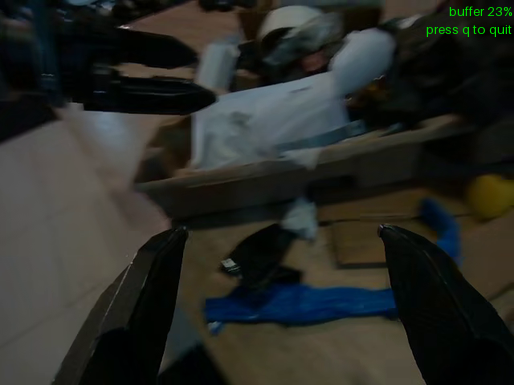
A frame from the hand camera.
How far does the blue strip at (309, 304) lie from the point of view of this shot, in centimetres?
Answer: 19.8
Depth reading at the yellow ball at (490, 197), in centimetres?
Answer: 21.5
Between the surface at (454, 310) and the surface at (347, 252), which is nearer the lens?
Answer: surface at (454, 310)
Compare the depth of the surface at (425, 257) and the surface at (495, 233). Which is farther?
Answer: surface at (495, 233)
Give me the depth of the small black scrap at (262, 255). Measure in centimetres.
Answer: 21.4
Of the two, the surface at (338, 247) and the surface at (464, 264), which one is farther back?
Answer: surface at (338, 247)
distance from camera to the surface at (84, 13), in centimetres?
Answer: 21.6
